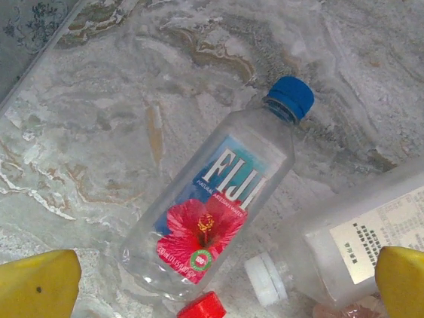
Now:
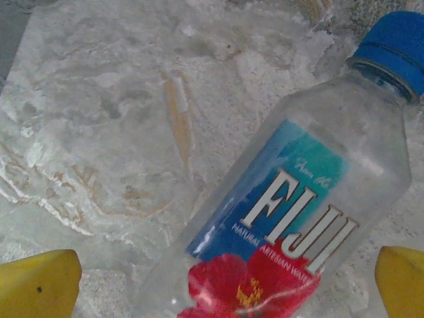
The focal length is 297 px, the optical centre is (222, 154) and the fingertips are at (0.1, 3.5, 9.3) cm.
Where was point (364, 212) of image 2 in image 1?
[270, 172]
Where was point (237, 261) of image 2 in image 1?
[198, 203]
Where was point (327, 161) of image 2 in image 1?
[251, 144]
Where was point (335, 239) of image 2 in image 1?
[255, 188]
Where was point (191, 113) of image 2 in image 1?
[164, 129]
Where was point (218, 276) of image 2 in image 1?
[186, 213]
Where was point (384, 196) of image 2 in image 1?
[281, 165]
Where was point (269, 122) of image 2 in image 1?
[219, 126]
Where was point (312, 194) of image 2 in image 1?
[243, 161]
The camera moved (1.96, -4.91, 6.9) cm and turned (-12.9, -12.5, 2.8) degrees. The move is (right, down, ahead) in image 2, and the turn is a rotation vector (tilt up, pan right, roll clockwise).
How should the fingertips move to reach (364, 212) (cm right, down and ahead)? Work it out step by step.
Match in image 1: (270, 172)
Lens distortion: small
Without the rotation = (270, 172) rotated by (12.9, 12.5, -2.8) degrees = (341, 99)
Disparity in y = 99 - 212 = -113 px
Pixels from centre = 99 - 154 = -55 px
Depth = (focal length * move down - pixels from centre * move ahead) / disparity = (297 * (-4.91) - (-55) * 6.9) / (-113) = (-1458.27 - (-379.5)) / (-113) = -1078.77 / (-113) = 9.5 cm
Right of the camera = (x - centre x) * depth / focal length = (364 - 222) * 9.5 / 297 = 4.5 cm
Down from the camera = (y - centre y) * depth / focal length = (212 - 154) * 9.5 / 297 = 1.9 cm
From the fingertips = (right, down, depth) - fingertips = (4.5, 1.9, 9.5) - (0.1, 3.5, 9.3) = (4.4, -1.6, 0.2) cm
If I closed now, would that point be between the fingertips? maybe
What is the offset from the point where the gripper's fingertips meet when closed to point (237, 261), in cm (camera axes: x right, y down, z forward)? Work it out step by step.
Match in image 1: (198, 203)
Lens distortion: small
Without the rotation = (198, 203) rotated by (12.9, 12.5, -2.8) degrees = (264, 135)
Disparity in y = 135 - 261 = -126 px
Pixels from centre = 135 - 154 = -19 px
Depth = (focal length * move down - pixels from centre * move ahead) / disparity = (297 * (-4.91) - (-19) * 6.9) / (-126) = (-1458.27 - (-131.1)) / (-126) = -1327.17 / (-126) = 10.5 cm
Right of the camera = (x - centre x) * depth / focal length = (237 - 222) * 10.5 / 297 = 0.5 cm
Down from the camera = (y - centre y) * depth / focal length = (261 - 154) * 10.5 / 297 = 3.8 cm
From the fingertips = (right, down, depth) - fingertips = (0.5, 3.8, 10.5) - (0.1, 3.5, 9.3) = (0.4, 0.3, 1.2) cm
If I closed now, would that point be between the fingertips? maybe
